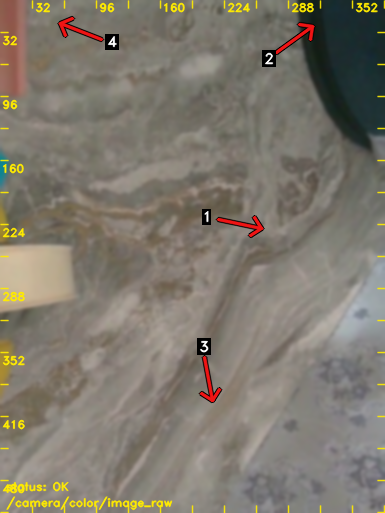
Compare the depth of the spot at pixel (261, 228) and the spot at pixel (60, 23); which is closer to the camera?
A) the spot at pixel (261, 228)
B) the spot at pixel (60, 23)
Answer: B
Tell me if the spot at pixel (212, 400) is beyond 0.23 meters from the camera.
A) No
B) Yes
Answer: B
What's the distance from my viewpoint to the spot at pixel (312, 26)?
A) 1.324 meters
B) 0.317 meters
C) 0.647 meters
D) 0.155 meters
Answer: B
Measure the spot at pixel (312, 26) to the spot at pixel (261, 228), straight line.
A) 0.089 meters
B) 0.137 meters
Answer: B
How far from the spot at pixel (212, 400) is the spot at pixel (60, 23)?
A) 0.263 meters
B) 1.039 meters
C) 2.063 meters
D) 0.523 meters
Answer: A
